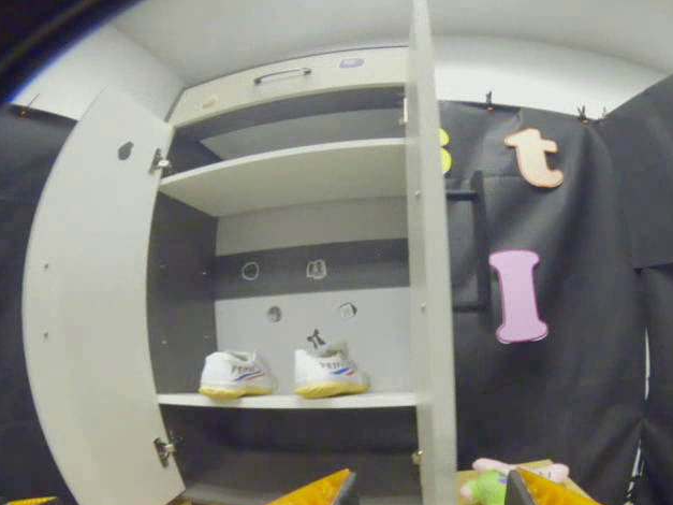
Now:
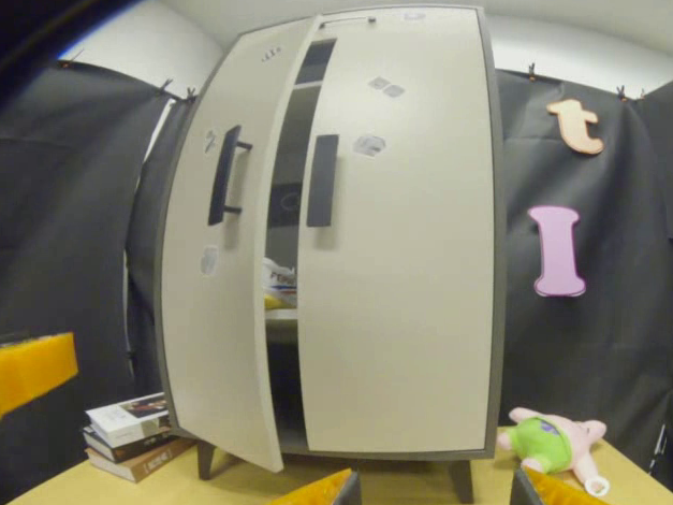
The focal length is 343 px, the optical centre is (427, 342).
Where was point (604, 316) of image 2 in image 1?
[569, 357]
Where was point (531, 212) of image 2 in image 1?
[490, 259]
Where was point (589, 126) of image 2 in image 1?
[549, 156]
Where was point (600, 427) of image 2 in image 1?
[563, 470]
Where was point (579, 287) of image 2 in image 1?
[541, 331]
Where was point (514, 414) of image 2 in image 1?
[477, 464]
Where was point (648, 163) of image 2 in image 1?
[612, 191]
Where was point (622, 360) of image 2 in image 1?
[589, 396]
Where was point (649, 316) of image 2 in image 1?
[616, 350]
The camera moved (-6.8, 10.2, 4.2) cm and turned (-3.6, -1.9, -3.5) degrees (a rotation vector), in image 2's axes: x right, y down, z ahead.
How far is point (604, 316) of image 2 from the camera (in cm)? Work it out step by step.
Match in image 1: (569, 357)
Lens distortion: too large to triangulate
Depth by eye: about 94.8 cm
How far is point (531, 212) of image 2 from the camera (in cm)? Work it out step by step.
Match in image 1: (490, 259)
Lens distortion: too large to triangulate
Depth by eye: about 89.6 cm
